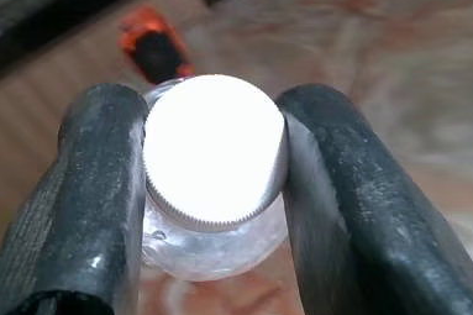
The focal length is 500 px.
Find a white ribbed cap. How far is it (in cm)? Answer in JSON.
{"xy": [215, 153], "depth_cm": 9.0}
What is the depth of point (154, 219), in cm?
10.4
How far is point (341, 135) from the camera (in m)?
0.078
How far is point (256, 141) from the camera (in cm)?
9.1
